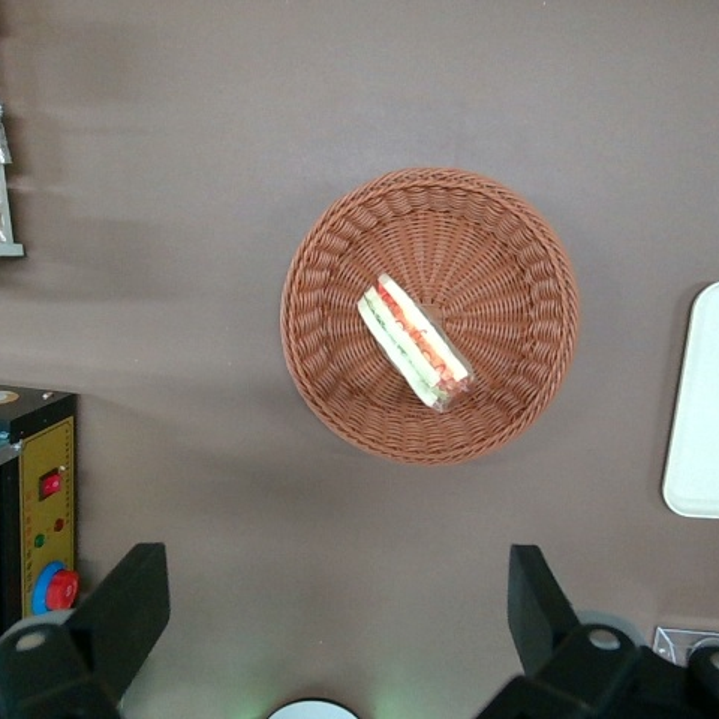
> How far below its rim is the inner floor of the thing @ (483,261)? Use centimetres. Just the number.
4.4
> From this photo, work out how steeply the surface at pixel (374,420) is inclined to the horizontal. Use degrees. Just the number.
50
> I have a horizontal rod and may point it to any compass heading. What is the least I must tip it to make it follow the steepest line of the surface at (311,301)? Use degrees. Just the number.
51
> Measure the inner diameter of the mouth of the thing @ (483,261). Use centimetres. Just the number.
27.4
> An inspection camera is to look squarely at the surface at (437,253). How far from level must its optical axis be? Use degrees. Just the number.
89
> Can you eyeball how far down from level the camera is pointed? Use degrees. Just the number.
79
